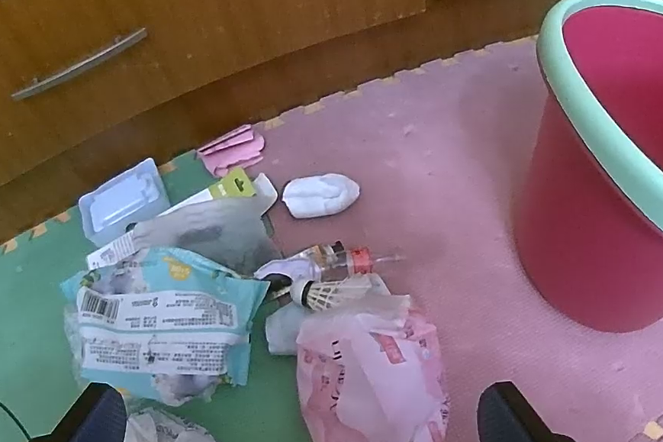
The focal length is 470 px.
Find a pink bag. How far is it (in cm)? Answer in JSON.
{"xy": [371, 393], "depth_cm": 33.6}
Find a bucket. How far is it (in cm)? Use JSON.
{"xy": [607, 233], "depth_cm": 27.1}
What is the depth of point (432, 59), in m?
0.62
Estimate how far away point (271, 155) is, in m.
0.59
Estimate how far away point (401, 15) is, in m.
0.49
